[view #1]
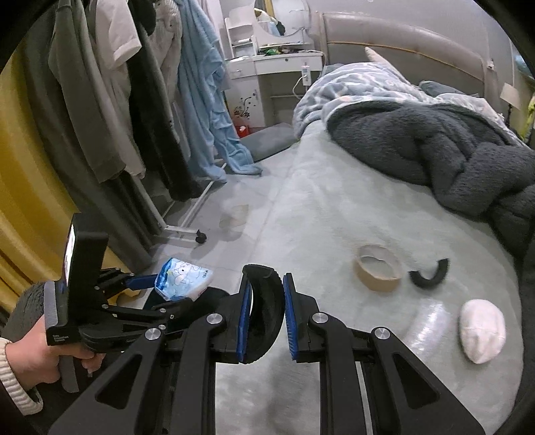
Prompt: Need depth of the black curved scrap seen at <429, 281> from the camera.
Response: 15.9cm

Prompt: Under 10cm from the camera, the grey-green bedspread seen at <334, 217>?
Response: No

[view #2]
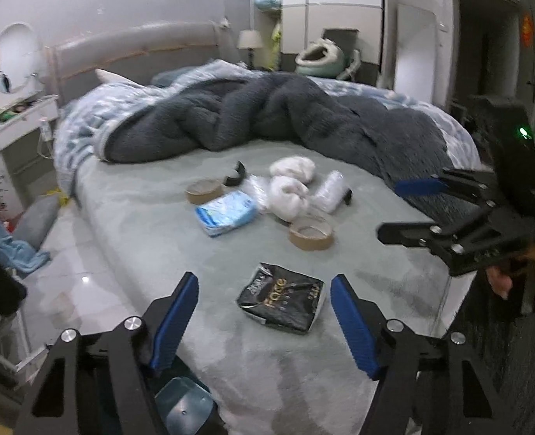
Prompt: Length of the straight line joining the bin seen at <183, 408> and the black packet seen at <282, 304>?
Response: 49.7cm

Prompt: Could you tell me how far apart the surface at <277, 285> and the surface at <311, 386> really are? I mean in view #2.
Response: 10.1cm

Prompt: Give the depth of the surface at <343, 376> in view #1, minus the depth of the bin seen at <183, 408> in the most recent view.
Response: -37.2cm

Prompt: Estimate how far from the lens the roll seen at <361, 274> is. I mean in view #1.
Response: 18.7cm

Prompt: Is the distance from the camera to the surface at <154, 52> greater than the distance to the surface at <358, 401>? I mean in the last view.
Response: Yes

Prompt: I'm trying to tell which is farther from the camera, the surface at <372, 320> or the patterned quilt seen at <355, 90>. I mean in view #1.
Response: The patterned quilt seen at <355, 90>

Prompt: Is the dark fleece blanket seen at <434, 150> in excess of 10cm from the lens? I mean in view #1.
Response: Yes

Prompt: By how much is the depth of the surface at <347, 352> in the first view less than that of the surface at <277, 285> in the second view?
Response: 16.1cm

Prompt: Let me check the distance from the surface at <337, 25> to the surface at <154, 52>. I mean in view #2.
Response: 162.7cm

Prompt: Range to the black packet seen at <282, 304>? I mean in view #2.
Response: 20.5cm

